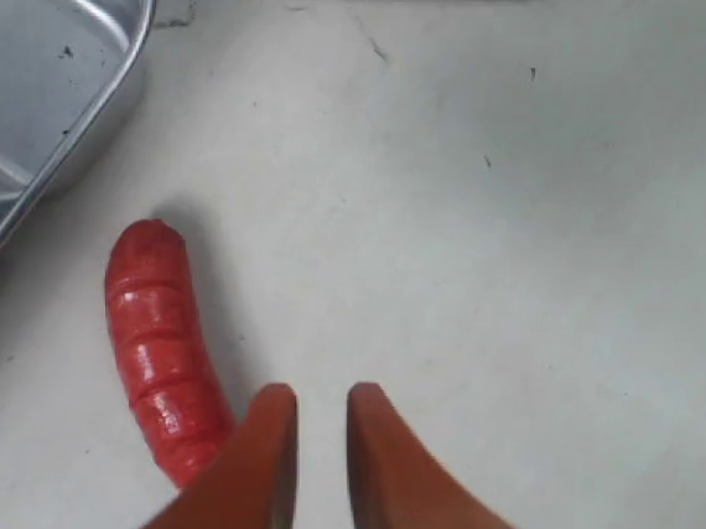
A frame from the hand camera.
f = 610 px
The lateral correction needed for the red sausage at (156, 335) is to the left.
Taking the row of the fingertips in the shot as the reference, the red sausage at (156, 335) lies above it.
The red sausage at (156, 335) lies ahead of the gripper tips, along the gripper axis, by 6.5 centimeters.
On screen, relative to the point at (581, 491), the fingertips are higher.
